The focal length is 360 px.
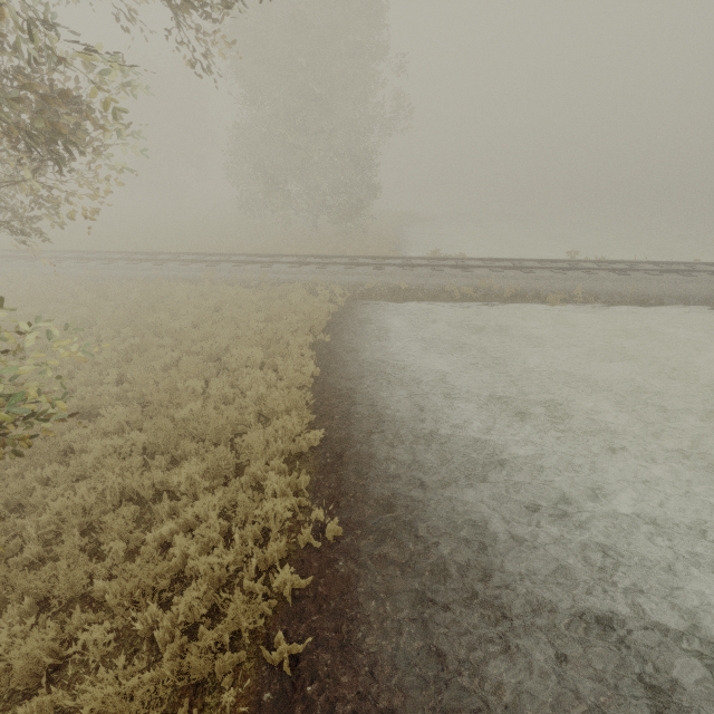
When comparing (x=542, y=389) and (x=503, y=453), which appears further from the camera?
(x=542, y=389)

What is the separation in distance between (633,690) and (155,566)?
6.01 meters

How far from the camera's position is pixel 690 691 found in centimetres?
407

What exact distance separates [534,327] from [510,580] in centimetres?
1061

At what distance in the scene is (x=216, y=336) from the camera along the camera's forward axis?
37.6 ft

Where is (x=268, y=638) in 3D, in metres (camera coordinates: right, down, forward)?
(-1.09, 3.47, 4.39)

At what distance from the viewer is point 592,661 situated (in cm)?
429

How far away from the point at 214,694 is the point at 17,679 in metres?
2.09

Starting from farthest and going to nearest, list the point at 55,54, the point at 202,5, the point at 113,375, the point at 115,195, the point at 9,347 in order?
the point at 115,195
the point at 9,347
the point at 113,375
the point at 202,5
the point at 55,54

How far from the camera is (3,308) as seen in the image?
15.4 feet

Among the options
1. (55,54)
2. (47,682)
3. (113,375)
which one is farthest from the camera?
(113,375)

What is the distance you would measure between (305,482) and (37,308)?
535 inches

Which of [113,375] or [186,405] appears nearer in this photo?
[186,405]

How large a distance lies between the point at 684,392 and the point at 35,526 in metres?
14.8

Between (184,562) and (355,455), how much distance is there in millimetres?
3343

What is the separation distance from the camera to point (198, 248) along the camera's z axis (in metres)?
22.4

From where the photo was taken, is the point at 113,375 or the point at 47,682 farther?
the point at 113,375

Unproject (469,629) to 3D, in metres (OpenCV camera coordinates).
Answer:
(1.43, 3.47, 4.54)

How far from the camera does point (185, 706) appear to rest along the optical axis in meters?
3.74

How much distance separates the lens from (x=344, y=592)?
16.0 feet
